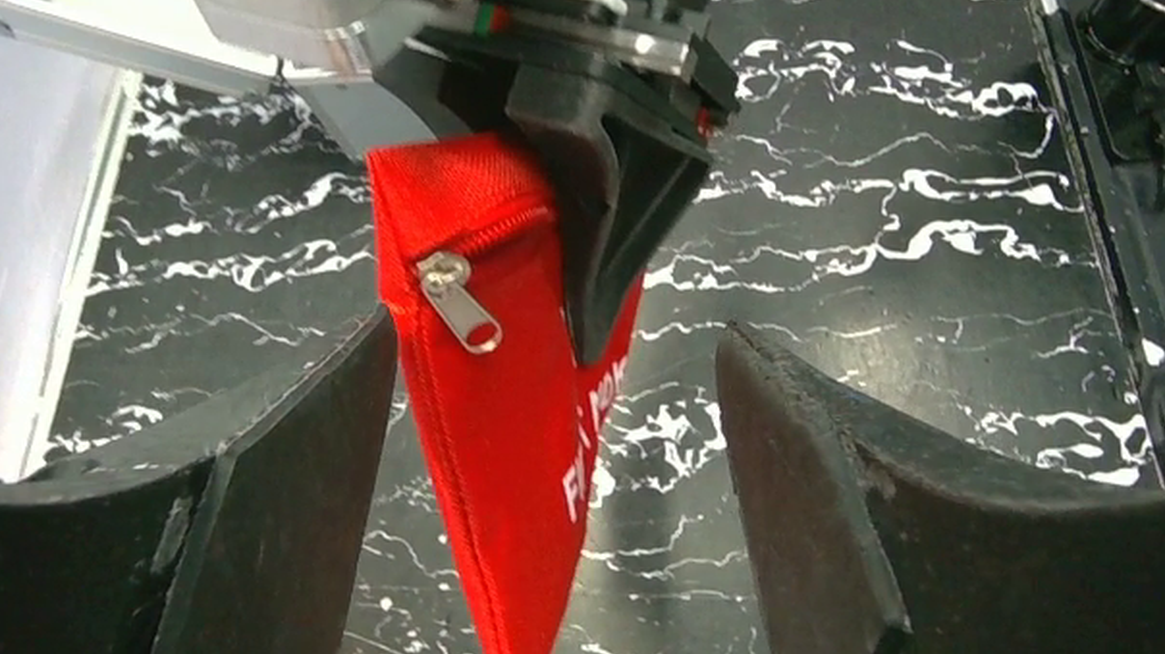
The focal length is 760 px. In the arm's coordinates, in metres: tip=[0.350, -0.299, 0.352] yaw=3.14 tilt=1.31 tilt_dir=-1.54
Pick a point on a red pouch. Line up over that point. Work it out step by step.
Red pouch: pixel (508, 409)
Spot straight below the gripper: (586, 420)
Offset right in the picture ≈ -0.014 m
Offset up in the picture ≈ -0.006 m
Picture right, in the arm's axes = (cos(yaw), sin(yaw)) = (cos(3.14), sin(3.14)) = (-1.000, 0.002)
Picture up, in the arm's axes = (-sin(yaw), cos(yaw)) = (-0.002, -1.000)
Move = offset right × picture right + offset up × picture up = -0.014 × (-1.000, 0.002) + (-0.006) × (-0.002, -1.000) = (0.014, 0.006) m
Target = tip + move = (0.350, -0.299) + (0.014, 0.006) = (0.364, -0.293) m
Length of the move = √(0.014² + 0.006²) = 0.015 m
Lined up before moving (within 0.02 m)? 0.015 < 0.02, so yes
